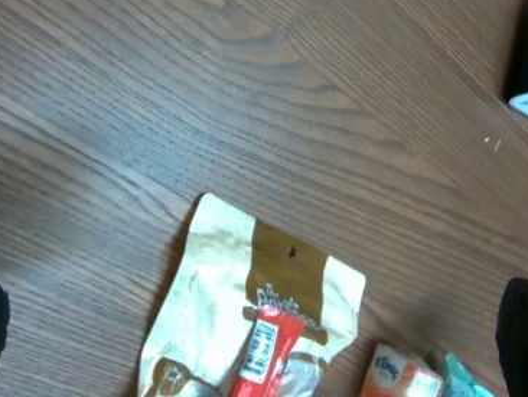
<question>How far sideways must you move the gripper to be aligned with the barcode at (256, 365)?</question>
<answer>Right: 0.6 centimeters</answer>
<question>What lateral correction lines the TCP up with the beige snack bag at (250, 267)?</question>
<answer>Right: 0.3 centimeters</answer>
<question>As the gripper's camera sees it, which way, up or down, to aim at the barcode at (256, 365)?</question>
<answer>Down</answer>
<question>Range to the beige snack bag at (250, 267)?</question>
<answer>Approximately 28.6 centimeters</answer>
